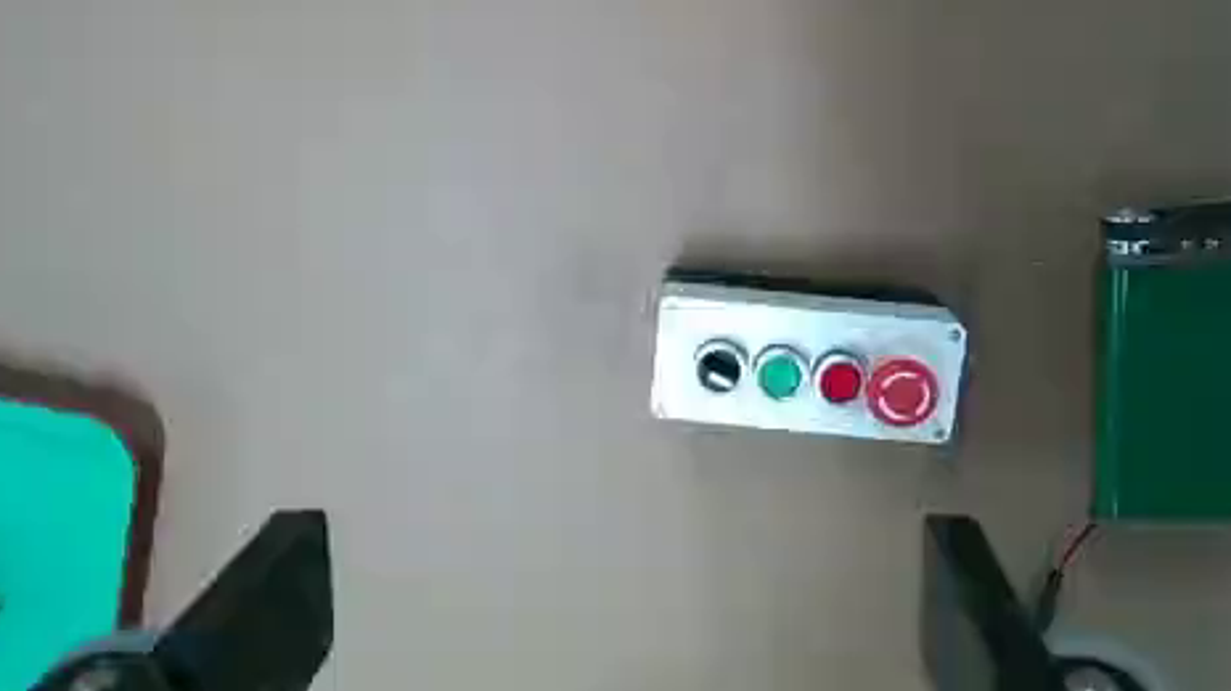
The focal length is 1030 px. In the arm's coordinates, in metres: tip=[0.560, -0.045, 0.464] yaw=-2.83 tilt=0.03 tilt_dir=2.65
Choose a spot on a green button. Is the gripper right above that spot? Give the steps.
Green button: pixel (779, 371)
Where the gripper would land: (670, 169)
Error right in the picture ≈ 0.059 m
Error up in the picture ≈ -0.103 m
Picture right, in the arm's axes = (cos(yaw), sin(yaw)) = (cos(-2.83), sin(-2.83)) = (-0.952, -0.307)
Picture up, in the arm's axes = (-sin(yaw), cos(yaw)) = (0.307, -0.952)
Move = error right * picture right + error up * picture up = 0.059 * (-0.952, -0.307) + (-0.103) * (0.307, -0.952) = (-0.088, 0.080) m
Target = tip + move = (0.560, -0.045) + (-0.088, 0.080) = (0.472, 0.035) m
Length of the move = sqrt((-0.088)^2 + 0.080^2) = 0.119 m
Lined up (within 0.02 m)? 0.119 >= 0.02, so no
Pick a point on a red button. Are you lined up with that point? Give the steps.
Red button: pixel (904, 385)
Where the gripper would land: (670, 169)
Error right in the picture ≈ 0.125 m
Error up in the picture ≈ -0.108 m
Picture right, in the arm's axes = (cos(yaw), sin(yaw)) = (cos(-2.83), sin(-2.83)) = (-0.952, -0.307)
Picture up, in the arm's axes = (-sin(yaw), cos(yaw)) = (0.307, -0.952)
Move = error right * picture right + error up * picture up = 0.125 * (-0.952, -0.307) + (-0.108) * (0.307, -0.952) = (-0.152, 0.064) m
Target = tip + move = (0.560, -0.045) + (-0.152, 0.064) = (0.408, 0.019) m
Length of the move = sqrt((-0.152)^2 + 0.064^2) = 0.165 m
Lined up (within 0.02 m)? 0.165 >= 0.02, so no
